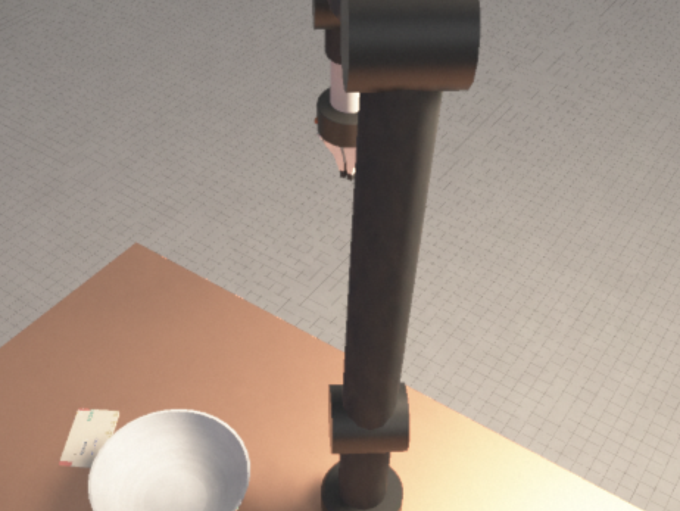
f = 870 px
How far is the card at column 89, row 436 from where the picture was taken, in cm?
107.7
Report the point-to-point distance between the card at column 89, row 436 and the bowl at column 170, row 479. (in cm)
12.6
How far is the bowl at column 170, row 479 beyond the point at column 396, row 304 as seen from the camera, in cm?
31.1
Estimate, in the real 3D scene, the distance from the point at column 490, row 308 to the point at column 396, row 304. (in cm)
170.9
